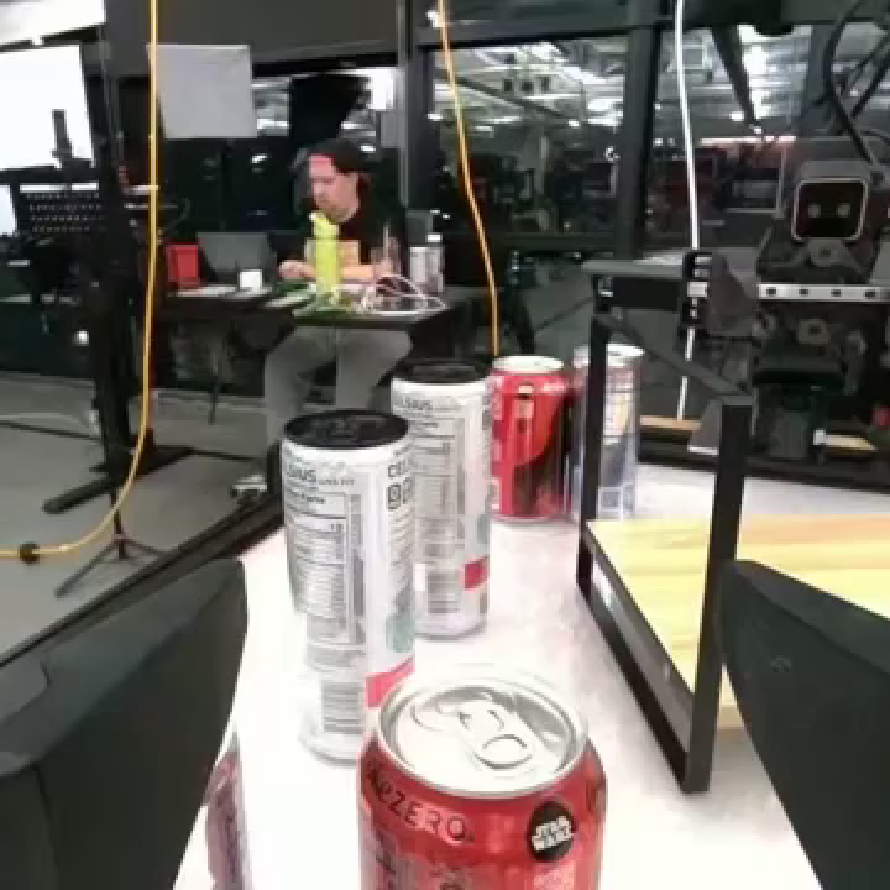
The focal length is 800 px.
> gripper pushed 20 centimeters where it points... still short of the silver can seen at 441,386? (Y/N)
Y.
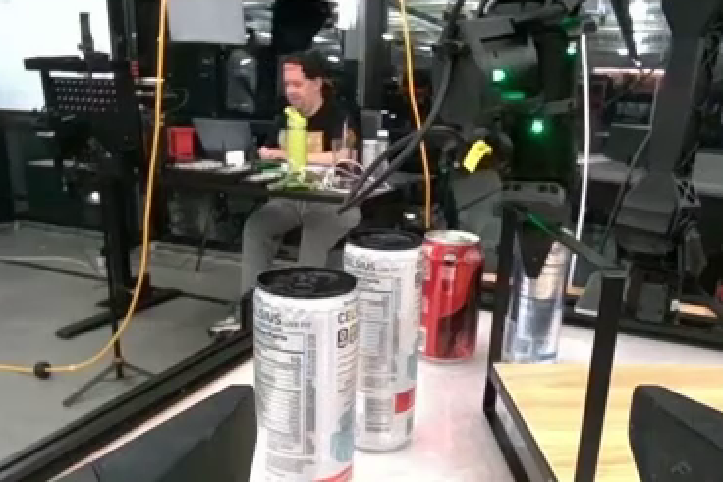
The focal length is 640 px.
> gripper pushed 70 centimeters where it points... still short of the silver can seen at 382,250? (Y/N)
N.
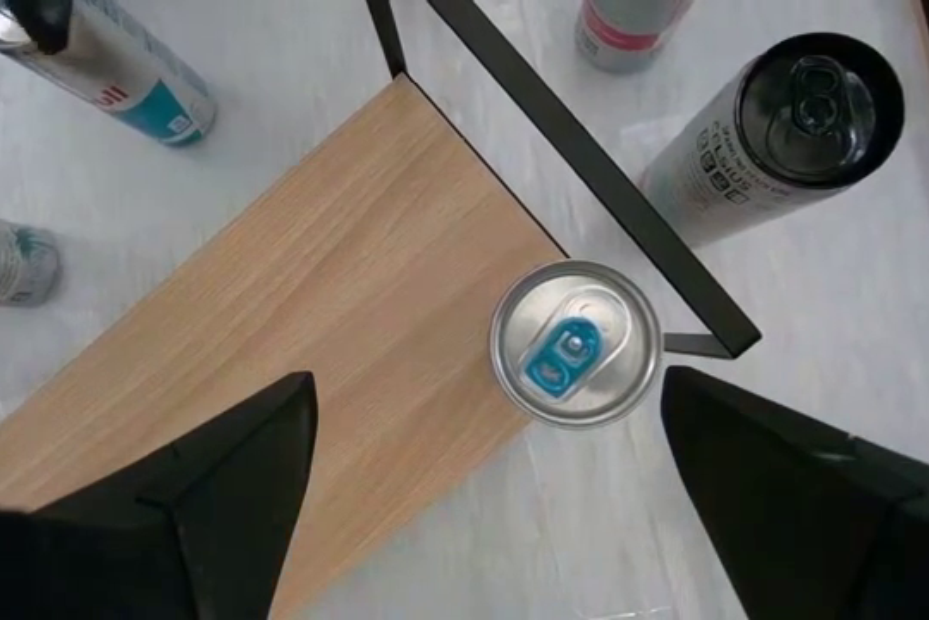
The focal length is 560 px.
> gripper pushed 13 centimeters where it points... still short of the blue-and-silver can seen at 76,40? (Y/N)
Y.
